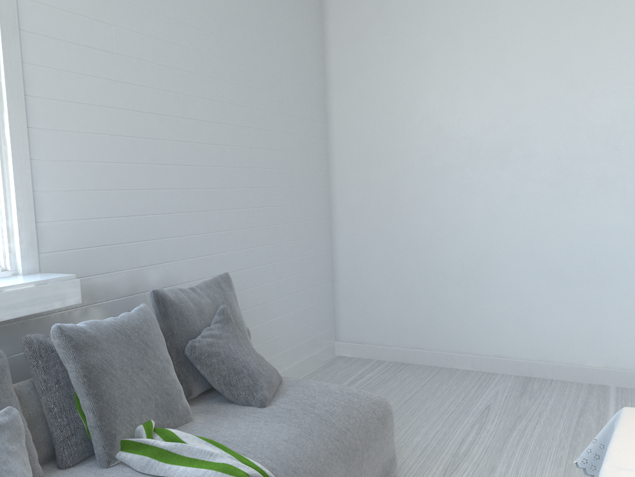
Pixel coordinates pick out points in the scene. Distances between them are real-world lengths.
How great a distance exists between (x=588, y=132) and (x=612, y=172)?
343 millimetres

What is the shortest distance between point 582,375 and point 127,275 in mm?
3458

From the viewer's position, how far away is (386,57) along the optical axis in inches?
195

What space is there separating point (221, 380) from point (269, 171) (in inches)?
81.5

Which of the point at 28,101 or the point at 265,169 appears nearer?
the point at 28,101

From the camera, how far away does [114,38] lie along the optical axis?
10.1 feet

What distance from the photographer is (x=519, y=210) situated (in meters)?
4.53

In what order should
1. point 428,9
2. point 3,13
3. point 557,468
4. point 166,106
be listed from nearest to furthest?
point 3,13 → point 557,468 → point 166,106 → point 428,9

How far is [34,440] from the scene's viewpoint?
2.18 meters

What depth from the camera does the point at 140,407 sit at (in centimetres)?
232

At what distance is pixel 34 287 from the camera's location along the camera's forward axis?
235 centimetres

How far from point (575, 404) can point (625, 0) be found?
113 inches

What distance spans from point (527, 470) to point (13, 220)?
9.55 ft

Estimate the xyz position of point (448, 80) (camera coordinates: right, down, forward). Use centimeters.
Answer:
(109, -131, 471)

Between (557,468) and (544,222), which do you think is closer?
(557,468)

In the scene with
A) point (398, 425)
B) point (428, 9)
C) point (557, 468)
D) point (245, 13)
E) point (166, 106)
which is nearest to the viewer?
point (557, 468)

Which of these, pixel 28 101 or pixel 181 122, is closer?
pixel 28 101

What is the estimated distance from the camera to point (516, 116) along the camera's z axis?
448cm

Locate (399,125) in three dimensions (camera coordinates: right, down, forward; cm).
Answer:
(71, -98, 494)

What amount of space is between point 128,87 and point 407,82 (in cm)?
254

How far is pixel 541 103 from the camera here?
4.39 m

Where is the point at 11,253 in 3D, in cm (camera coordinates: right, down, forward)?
(-140, 7, 258)

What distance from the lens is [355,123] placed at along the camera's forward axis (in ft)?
16.9
